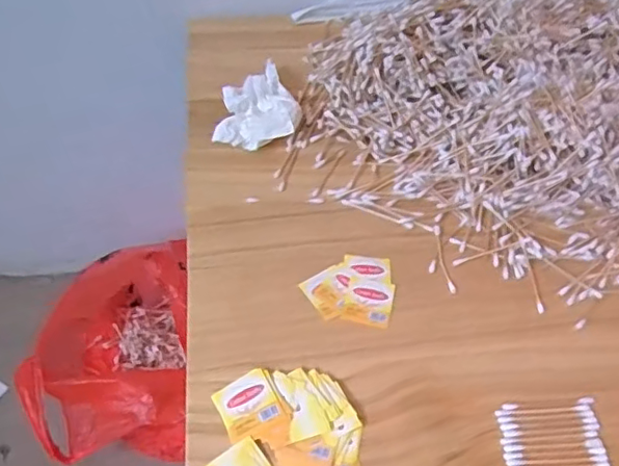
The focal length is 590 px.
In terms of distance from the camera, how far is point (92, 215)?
4.238 feet

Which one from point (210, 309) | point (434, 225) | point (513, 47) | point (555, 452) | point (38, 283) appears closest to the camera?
point (555, 452)

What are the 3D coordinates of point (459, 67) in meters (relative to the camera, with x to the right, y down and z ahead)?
(0.159, -0.176, 0.630)

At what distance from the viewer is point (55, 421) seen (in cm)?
83.4

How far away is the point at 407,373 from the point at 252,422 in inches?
4.84

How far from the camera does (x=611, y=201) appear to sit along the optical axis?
0.558 m

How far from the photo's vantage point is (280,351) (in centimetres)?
46.3

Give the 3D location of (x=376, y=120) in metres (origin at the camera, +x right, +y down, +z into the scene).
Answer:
(0.070, -0.117, 0.618)

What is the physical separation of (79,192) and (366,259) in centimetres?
94.6

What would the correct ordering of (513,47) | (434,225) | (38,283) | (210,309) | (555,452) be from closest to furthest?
1. (555,452)
2. (210,309)
3. (434,225)
4. (513,47)
5. (38,283)

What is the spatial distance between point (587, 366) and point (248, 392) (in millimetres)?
263

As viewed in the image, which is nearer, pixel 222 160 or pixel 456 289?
pixel 456 289

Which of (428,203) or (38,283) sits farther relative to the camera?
(38,283)

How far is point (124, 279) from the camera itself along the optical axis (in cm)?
92.7

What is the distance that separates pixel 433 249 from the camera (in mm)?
531

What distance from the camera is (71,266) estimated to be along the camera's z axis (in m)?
1.257

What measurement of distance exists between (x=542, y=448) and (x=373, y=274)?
185 mm

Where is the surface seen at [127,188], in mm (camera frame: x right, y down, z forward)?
(-412, -100, 1342)

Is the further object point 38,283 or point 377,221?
point 38,283

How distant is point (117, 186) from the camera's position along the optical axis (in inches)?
52.39

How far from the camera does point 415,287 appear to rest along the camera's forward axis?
1.656ft

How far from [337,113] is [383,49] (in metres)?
0.083

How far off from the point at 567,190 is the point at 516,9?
0.711 ft
